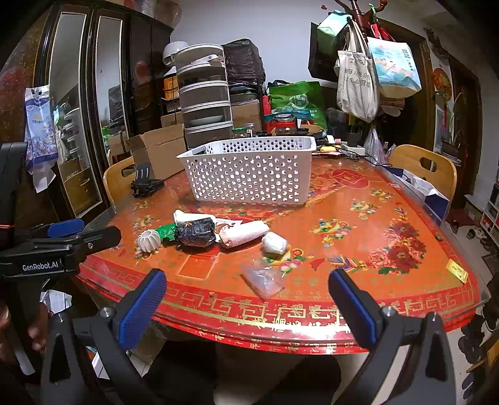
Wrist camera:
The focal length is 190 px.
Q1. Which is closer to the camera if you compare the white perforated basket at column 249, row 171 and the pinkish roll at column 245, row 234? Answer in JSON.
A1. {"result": "pinkish roll"}

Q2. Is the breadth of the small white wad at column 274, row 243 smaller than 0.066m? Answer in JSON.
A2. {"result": true}

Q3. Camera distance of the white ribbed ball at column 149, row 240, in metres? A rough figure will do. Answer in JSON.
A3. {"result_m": 0.30}

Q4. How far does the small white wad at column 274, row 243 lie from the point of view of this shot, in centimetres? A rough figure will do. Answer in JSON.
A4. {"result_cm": 27}

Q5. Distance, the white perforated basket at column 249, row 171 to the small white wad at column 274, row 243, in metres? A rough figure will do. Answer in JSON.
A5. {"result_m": 0.16}

